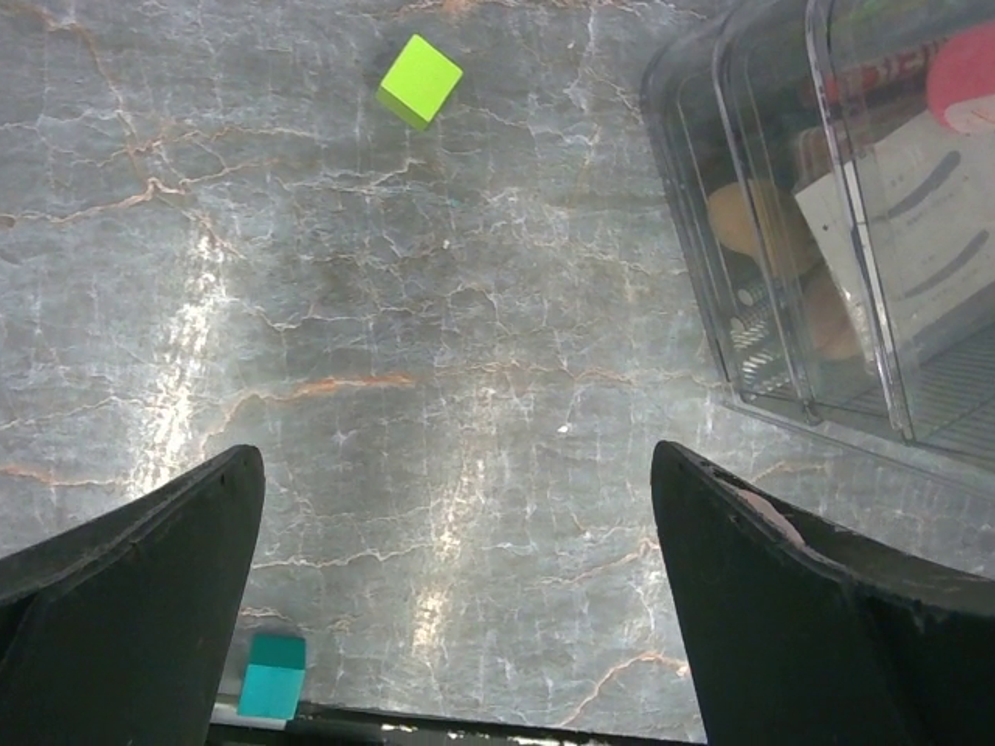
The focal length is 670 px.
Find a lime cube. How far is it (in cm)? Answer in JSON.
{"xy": [420, 81], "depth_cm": 26.7}
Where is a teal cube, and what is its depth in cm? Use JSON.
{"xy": [272, 676], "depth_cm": 29.3}
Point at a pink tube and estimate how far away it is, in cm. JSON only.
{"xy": [983, 75], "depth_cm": 16.7}
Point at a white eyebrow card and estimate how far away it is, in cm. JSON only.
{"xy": [952, 218], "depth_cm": 19.1}
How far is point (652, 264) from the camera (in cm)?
32.9
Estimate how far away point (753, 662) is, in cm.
9.7
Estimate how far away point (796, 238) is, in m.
0.25
